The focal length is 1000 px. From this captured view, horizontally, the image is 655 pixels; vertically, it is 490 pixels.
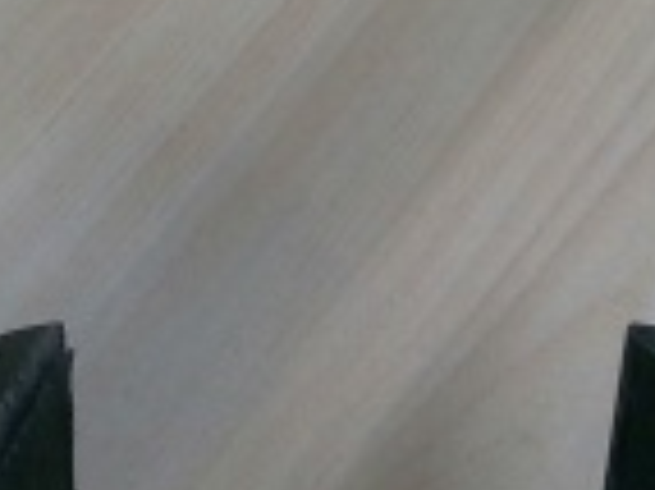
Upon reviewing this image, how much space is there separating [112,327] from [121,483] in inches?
0.97

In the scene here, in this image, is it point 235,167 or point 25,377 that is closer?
point 25,377

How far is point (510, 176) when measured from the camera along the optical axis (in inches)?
6.59

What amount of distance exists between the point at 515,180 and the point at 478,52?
0.082 ft

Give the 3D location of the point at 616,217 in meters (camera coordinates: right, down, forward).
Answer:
(0.046, -0.004, 0.165)

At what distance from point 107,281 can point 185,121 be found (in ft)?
0.102

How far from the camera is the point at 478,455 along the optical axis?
0.487 feet

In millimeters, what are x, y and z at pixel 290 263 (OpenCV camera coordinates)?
(-6, 3, 159)

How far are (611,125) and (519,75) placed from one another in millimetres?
17

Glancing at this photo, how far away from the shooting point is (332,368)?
15.3cm

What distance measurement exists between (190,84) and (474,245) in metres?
0.055

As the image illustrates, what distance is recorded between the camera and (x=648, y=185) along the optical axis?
16.8 centimetres

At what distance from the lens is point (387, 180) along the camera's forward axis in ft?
0.544

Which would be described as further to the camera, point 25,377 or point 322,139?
point 322,139

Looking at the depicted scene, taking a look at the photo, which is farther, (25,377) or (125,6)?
(125,6)

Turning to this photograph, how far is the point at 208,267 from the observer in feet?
0.519

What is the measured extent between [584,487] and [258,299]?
0.186 feet

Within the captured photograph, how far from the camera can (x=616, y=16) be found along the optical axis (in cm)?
18.1

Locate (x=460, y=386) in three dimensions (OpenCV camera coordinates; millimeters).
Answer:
(20, 22, 152)

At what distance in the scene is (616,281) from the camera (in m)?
0.161

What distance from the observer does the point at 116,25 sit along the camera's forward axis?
0.576ft
